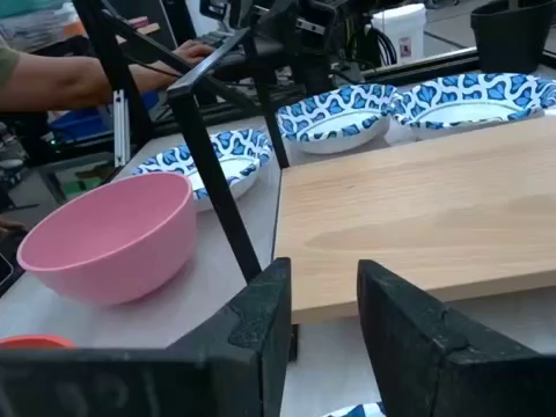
Checking: how far is the point at <23, 355> from my camera right now, in cm? Digits only.
Answer:
3.4
Between the point at <13, 177> and the point at <227, 123>, what's the distance, in cm? Digits only.
Answer:
142.7
How far back from the lens is the point at <227, 123>, in cm? Digits only.
Answer:
74.9
camera to the point at <13, 177> distance pls
(in cm) Digits only.
Answer:
168.6
Need depth of the point at <485, 90> from the camera. (in cm) Digits only.
Answer:
42.4
Please report the distance between the lens and the point at <198, 132>. (in cm) Digits only.
Answer:
15.2
